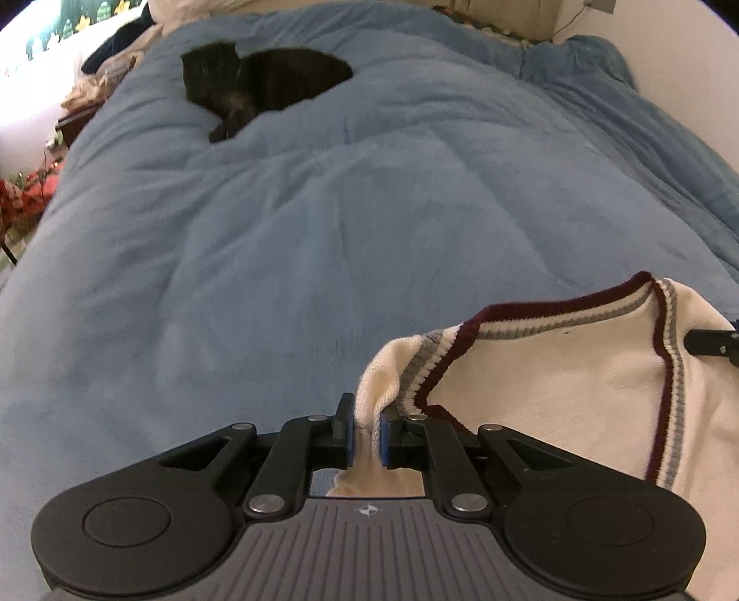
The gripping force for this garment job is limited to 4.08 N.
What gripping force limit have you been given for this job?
The gripping force limit is 4.08 N.

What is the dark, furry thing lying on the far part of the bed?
A cat

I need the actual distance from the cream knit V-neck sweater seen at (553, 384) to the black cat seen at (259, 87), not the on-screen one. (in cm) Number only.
64.7

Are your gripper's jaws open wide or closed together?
Nearly closed, pinching some fabric

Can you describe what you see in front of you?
I see a bed with a blue cover, and a dark cat is lying on it toward the far side. In front, my gripper is holding up part of a cream knit garment with maroon and grey trim. Another dark gripper tip is at the right edge, also at the garment.

